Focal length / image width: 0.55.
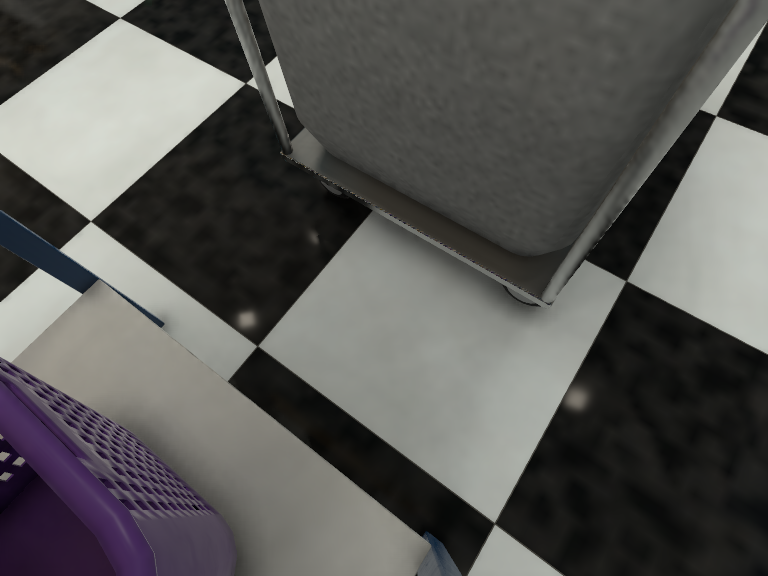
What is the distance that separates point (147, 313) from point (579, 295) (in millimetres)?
796

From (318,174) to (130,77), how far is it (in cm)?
73.2

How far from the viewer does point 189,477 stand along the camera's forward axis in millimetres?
535

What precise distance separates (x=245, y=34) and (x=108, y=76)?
79.3cm

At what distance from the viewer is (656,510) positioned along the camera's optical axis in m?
0.667

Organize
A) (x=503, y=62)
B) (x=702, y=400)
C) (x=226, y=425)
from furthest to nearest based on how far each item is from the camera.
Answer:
(x=702, y=400) → (x=226, y=425) → (x=503, y=62)

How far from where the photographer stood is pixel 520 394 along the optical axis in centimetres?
75.0

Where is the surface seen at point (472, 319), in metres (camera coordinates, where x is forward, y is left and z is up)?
(0.812, -0.165, -0.059)

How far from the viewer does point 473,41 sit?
41.6 centimetres

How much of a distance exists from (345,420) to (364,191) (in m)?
0.401

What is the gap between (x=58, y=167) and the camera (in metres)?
1.026

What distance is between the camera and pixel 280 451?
1.778 feet

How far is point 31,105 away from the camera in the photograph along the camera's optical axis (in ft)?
3.674

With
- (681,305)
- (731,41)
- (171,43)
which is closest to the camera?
(731,41)

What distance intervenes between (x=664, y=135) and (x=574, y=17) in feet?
0.392

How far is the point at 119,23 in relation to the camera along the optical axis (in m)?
1.243

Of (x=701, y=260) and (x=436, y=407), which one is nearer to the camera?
(x=436, y=407)

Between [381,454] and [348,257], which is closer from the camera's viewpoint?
[381,454]

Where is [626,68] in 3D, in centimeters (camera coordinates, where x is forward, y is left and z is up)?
(35.3, -19.7, 17.8)

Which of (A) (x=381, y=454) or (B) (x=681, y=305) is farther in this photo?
(B) (x=681, y=305)

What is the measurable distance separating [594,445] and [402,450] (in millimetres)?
313

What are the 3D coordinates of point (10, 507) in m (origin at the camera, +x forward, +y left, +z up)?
(0.529, 0.453, -0.266)

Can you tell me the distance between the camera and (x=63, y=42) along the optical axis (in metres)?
1.221
